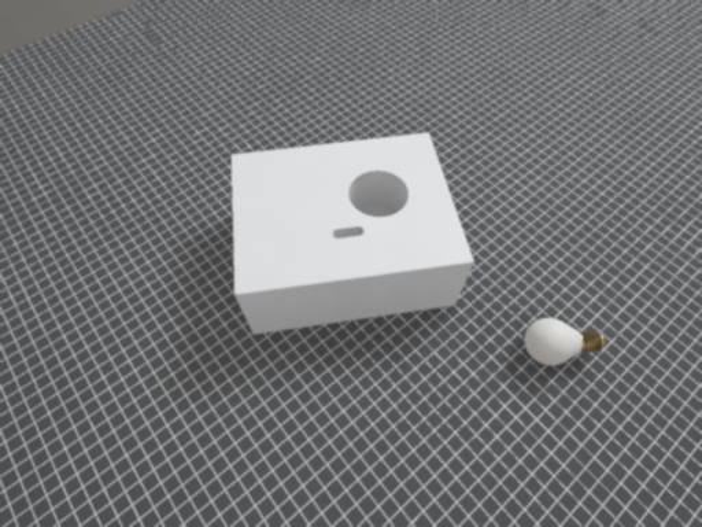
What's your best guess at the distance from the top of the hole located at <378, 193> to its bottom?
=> About 0.035 m
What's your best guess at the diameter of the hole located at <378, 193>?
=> About 0.040 m
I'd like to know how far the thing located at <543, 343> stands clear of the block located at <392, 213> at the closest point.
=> About 0.049 m
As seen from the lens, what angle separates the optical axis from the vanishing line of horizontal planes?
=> About 59 deg
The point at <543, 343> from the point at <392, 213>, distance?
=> About 0.135 m
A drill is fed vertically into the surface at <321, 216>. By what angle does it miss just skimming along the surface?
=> About 90 deg
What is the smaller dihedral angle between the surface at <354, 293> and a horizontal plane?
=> About 90 deg
